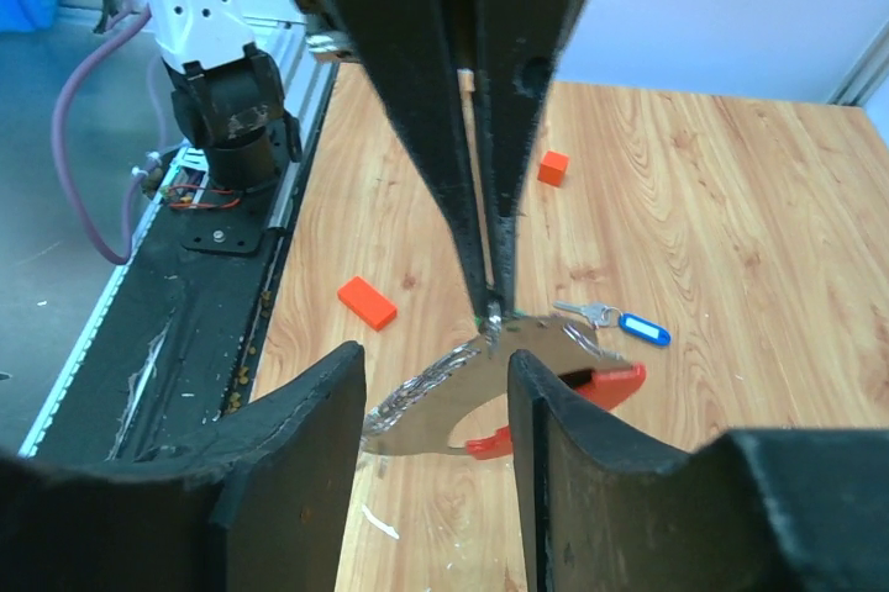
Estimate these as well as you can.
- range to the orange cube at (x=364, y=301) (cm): 46
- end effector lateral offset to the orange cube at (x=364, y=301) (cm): left 7
